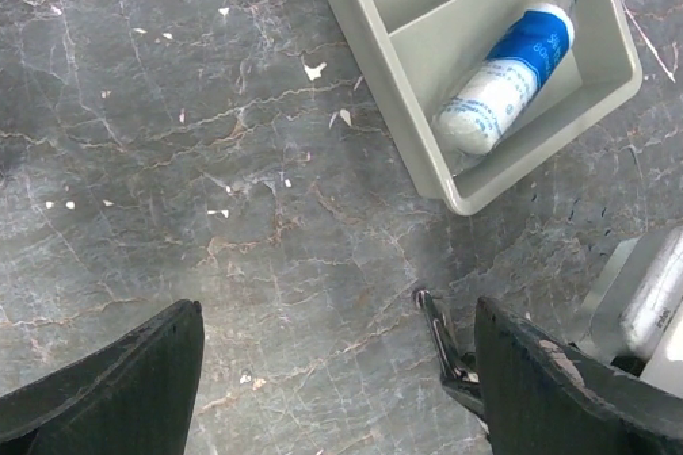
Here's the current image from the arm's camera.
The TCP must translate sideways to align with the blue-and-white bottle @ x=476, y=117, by 63 millimetres to the right.
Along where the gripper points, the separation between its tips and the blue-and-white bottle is 131 millimetres.
